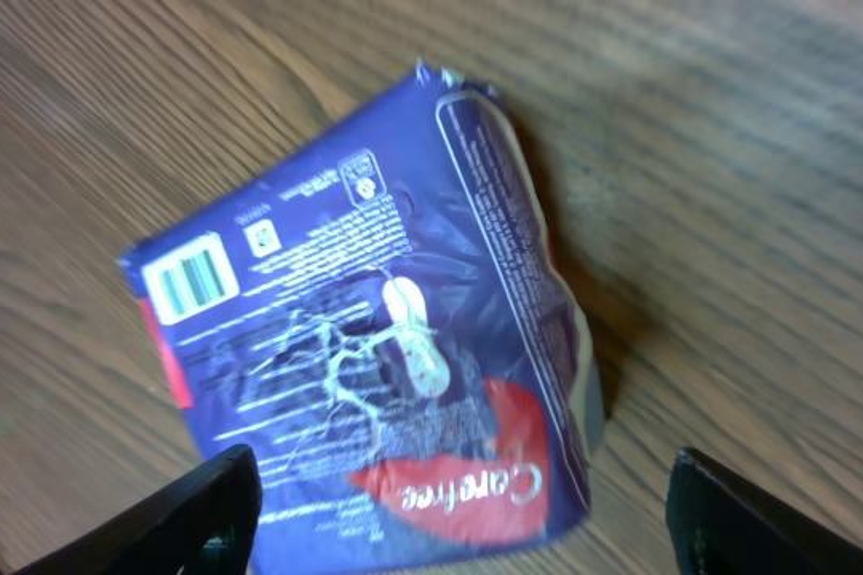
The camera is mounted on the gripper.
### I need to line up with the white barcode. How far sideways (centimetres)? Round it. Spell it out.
Eight centimetres left.

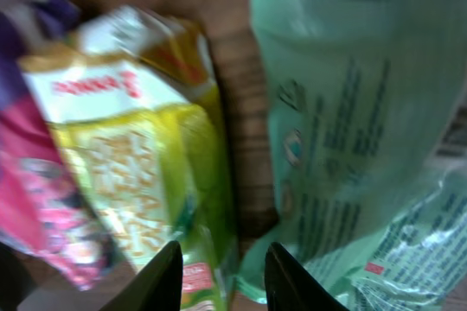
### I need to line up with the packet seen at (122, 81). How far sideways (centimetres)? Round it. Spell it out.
Three centimetres left.

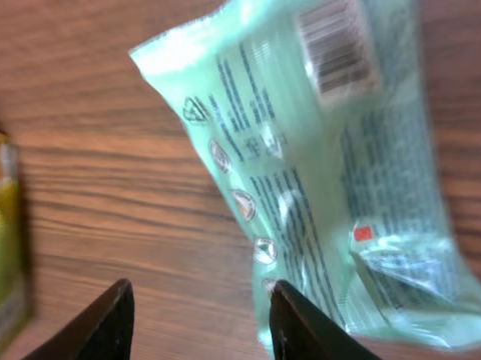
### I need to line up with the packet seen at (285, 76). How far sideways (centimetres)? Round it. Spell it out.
Three centimetres right.

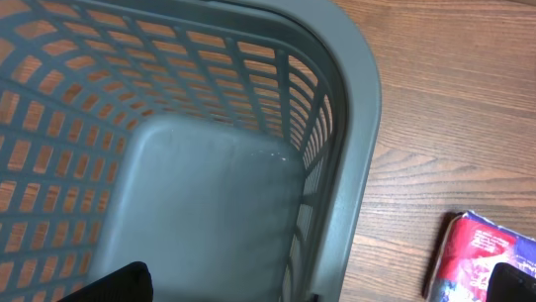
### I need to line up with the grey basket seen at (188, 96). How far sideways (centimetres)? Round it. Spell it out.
Thirteen centimetres left.

